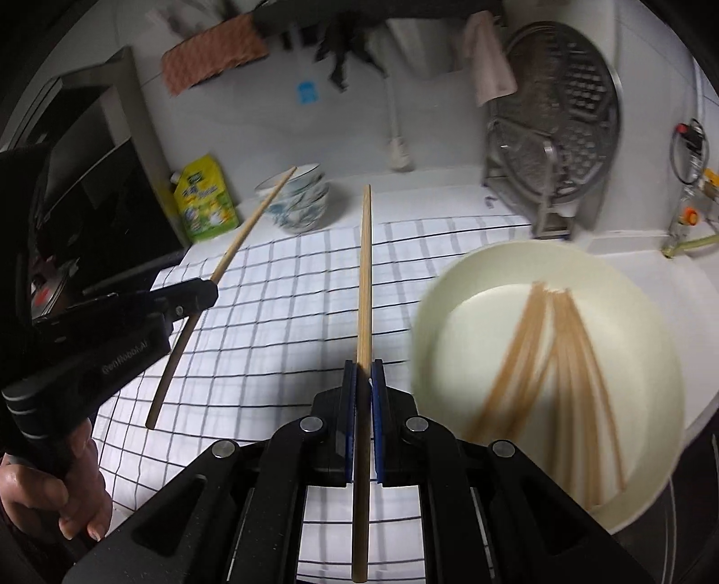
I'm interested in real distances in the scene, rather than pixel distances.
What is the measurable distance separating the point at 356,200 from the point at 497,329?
39.2cm

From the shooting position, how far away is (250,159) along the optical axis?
492 mm

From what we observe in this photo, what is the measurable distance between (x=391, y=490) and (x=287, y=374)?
0.534 feet

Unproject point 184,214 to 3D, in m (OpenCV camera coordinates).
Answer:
(-0.391, -0.179, 0.515)

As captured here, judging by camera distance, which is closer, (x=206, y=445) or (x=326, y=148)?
(x=206, y=445)

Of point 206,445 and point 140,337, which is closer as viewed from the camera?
point 140,337

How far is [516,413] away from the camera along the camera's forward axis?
0.19m

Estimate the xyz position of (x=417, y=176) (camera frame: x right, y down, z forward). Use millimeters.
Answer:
(119, -241, 533)

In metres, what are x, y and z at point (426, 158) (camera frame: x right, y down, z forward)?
(0.135, -0.275, 0.513)

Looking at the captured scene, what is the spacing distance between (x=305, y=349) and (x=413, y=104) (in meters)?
0.47

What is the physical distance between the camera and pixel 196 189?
497mm

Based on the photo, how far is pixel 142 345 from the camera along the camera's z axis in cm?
8.4

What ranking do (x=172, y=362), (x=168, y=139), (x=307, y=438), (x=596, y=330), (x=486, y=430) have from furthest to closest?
(x=168, y=139), (x=596, y=330), (x=486, y=430), (x=172, y=362), (x=307, y=438)

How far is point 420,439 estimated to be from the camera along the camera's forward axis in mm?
70

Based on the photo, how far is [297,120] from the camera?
44.7 centimetres

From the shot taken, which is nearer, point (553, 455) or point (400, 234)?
point (553, 455)

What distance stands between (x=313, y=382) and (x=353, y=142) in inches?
17.39

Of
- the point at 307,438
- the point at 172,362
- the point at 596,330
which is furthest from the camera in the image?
the point at 596,330

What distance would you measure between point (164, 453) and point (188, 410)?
0.215 feet

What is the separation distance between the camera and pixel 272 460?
60 millimetres

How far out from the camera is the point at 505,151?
0.42m

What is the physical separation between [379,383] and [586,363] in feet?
0.82

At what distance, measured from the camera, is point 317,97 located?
37.4 cm
